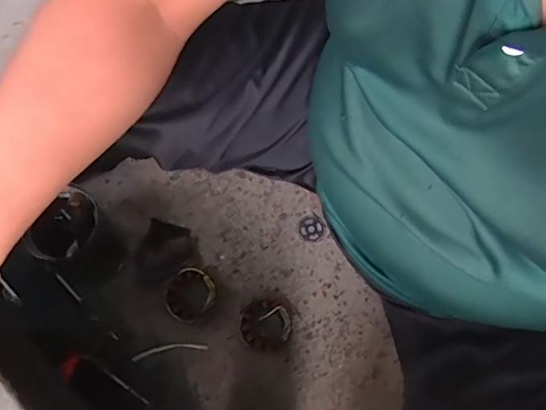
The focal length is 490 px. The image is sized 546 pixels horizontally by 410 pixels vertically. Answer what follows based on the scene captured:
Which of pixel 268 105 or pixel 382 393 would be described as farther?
pixel 382 393

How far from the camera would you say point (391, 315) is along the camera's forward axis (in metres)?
0.574

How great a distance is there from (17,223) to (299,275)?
1.837 ft

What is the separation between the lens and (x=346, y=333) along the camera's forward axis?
2.690 feet

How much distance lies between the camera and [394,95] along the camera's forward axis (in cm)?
33.8

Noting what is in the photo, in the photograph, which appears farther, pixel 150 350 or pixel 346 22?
pixel 150 350

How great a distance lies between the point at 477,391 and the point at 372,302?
431mm

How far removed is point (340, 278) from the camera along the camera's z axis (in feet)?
2.788

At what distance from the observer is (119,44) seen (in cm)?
35.7

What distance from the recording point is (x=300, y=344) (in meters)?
0.812

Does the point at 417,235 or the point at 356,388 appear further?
the point at 356,388

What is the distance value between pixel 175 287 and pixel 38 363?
9.11 inches

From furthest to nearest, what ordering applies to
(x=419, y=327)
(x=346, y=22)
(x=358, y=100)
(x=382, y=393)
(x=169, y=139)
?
(x=382, y=393), (x=419, y=327), (x=169, y=139), (x=358, y=100), (x=346, y=22)

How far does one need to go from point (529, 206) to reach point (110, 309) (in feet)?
2.318

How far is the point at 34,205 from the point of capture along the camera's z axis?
0.362 m

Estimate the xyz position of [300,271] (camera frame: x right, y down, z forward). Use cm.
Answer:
(4.8, 11.7, 85.4)

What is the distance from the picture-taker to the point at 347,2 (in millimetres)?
316

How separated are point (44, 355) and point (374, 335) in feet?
1.721

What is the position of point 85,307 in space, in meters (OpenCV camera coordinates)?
(-0.311, 0.170, 0.806)

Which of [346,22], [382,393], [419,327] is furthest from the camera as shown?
[382,393]

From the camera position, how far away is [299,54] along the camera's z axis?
47.6 centimetres

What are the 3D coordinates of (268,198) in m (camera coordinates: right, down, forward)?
(-0.008, -0.011, 0.904)

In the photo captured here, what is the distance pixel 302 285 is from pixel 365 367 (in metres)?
0.169
